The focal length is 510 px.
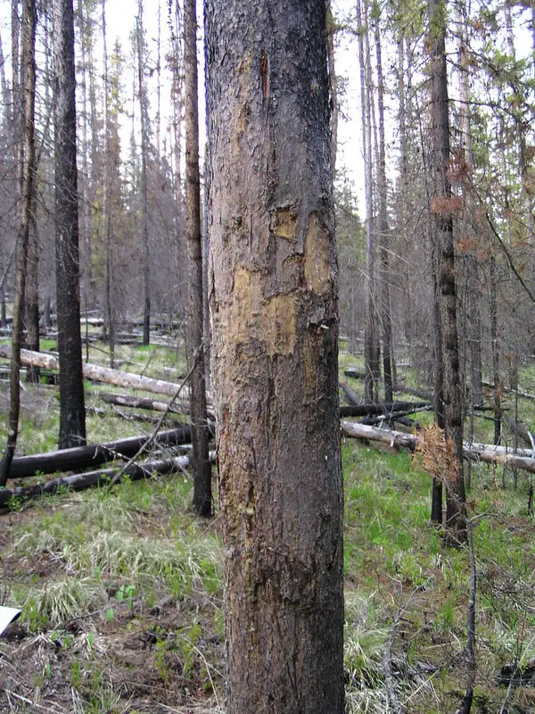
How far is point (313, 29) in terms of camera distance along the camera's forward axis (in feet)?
5.46

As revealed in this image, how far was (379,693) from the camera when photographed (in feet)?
10.5

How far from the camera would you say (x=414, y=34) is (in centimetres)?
660

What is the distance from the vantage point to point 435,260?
7.50m

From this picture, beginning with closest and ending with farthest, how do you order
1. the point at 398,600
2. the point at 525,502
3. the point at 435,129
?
the point at 398,600 → the point at 435,129 → the point at 525,502

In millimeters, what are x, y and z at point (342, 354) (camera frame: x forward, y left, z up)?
(24531, -3597, 106)

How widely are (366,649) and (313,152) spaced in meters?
3.52

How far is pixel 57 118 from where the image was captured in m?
7.65

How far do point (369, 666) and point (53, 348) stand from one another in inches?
618

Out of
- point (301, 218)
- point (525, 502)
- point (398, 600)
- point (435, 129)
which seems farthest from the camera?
point (525, 502)

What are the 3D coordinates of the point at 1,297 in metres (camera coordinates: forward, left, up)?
(19.30, 9.99, 2.23)

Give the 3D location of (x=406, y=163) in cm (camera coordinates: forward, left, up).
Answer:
(798, -215, 300)

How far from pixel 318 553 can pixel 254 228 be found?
1051mm

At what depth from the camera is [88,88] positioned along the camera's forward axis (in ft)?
91.0

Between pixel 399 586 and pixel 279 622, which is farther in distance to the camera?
pixel 399 586

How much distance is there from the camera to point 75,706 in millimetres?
3049

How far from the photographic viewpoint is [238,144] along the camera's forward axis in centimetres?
164

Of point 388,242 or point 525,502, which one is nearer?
point 525,502

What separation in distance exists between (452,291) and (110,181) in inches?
710

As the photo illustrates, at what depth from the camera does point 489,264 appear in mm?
10594

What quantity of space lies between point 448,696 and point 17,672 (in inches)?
110

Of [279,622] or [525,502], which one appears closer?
[279,622]

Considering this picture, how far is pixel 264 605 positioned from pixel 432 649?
10.1ft
